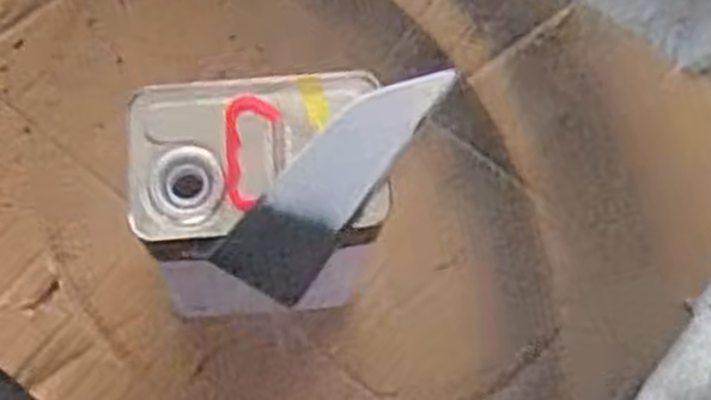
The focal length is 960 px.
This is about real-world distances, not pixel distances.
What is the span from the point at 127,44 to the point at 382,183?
0.407m

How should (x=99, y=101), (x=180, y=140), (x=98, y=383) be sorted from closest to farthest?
(x=180, y=140) → (x=98, y=383) → (x=99, y=101)

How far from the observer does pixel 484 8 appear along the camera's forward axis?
3.104 ft

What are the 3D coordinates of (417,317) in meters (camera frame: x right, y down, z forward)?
(0.055, 0.106, 0.867)

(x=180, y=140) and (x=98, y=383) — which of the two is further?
(x=98, y=383)

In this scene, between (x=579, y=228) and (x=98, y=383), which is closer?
(x=98, y=383)

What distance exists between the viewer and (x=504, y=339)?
866 mm

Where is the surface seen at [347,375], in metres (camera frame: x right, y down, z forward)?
(-0.007, 0.154, 0.843)

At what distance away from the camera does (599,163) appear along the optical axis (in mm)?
924

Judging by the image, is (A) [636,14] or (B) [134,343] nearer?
(B) [134,343]

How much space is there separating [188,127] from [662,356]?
1.593ft

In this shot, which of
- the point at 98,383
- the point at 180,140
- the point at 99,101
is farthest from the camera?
the point at 99,101

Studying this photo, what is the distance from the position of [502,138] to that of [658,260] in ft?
0.587

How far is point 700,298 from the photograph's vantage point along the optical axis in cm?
88.4

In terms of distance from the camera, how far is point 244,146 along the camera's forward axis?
61.8 centimetres

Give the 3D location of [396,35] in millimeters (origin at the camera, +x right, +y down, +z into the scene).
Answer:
(39, -159, 934)

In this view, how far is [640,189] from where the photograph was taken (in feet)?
3.013

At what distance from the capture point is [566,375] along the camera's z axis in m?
0.858

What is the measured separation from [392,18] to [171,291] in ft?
1.122

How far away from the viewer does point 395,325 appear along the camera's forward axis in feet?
2.830

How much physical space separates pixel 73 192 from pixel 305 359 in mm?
266

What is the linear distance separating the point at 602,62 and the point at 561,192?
0.136 meters

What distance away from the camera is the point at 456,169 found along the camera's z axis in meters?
0.906
